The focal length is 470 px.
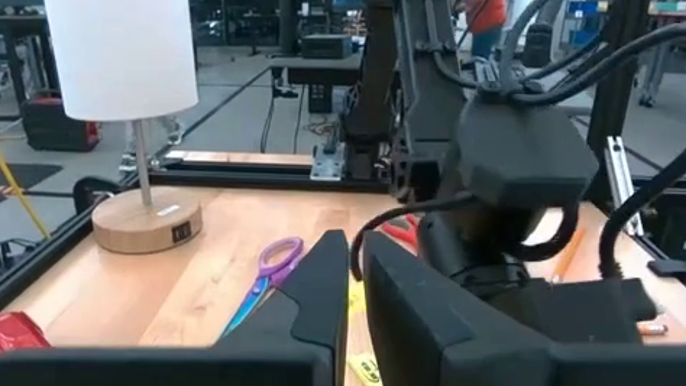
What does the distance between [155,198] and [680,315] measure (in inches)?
24.57

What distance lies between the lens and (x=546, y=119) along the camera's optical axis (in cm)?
23.5

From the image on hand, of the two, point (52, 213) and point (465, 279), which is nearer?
point (465, 279)

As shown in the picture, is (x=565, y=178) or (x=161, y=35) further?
(x=161, y=35)

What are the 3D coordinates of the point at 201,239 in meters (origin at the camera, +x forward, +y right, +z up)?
(0.603, -0.184, -0.060)

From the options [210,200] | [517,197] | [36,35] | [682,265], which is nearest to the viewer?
[517,197]

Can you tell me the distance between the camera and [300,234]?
0.625 m

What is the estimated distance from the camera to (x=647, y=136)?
155.37 inches

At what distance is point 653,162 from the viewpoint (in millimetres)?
3402

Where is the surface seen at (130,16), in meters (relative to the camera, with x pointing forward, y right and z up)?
(0.476, -0.226, 0.188)

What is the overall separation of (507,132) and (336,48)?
1030mm

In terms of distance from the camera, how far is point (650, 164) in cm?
340.4

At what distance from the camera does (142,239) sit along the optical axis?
1.828 feet

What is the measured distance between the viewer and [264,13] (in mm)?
4663

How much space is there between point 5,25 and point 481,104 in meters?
4.200

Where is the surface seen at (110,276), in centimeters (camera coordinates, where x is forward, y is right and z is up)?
(51.7, -26.3, -9.5)

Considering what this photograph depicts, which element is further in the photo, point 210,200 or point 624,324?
point 210,200

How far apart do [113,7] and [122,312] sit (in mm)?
315

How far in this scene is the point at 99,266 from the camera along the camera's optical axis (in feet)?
1.753

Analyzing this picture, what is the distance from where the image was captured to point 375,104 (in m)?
0.675

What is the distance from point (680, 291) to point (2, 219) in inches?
115.95

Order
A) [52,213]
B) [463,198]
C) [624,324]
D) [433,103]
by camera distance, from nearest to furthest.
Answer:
[624,324] < [463,198] < [433,103] < [52,213]

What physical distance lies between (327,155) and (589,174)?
0.648 m
